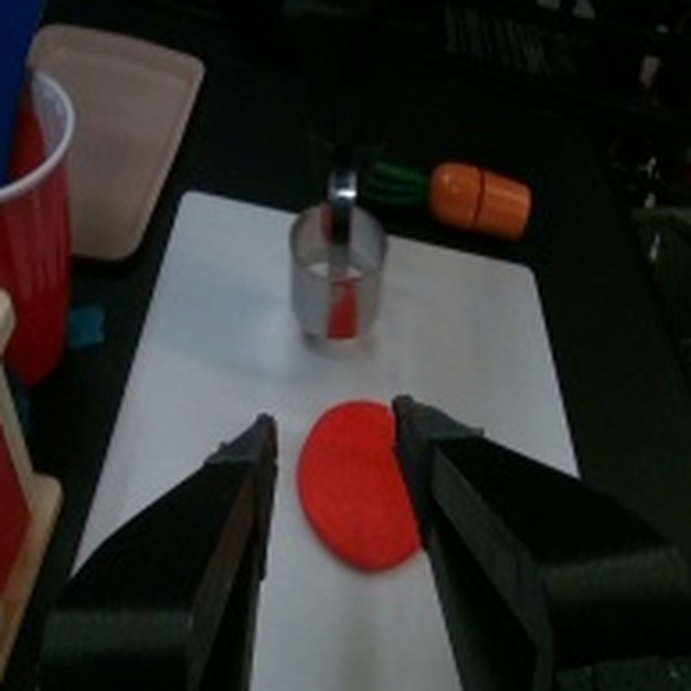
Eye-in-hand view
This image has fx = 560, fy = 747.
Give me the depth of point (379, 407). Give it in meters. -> Maybe 0.330 m.
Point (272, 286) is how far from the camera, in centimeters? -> Point (272, 286) sits about 37.1 cm away.
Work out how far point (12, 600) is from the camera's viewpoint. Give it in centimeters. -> Looks like 23.3 cm.
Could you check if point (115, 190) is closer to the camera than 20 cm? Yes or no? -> no
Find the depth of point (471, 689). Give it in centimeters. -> 10.5 cm.
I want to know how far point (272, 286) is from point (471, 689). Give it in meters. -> approx 0.286 m
